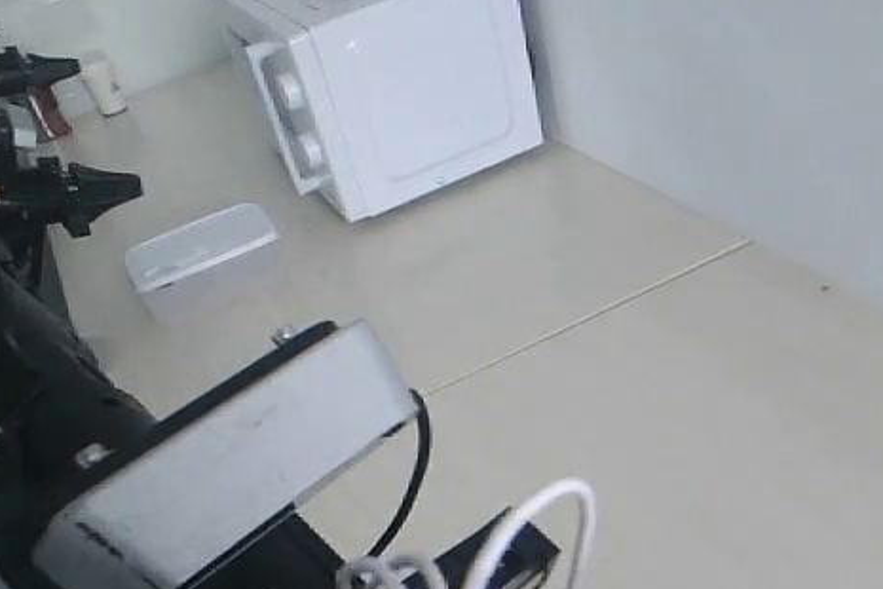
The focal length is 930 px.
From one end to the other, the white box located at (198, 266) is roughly 181 mm.
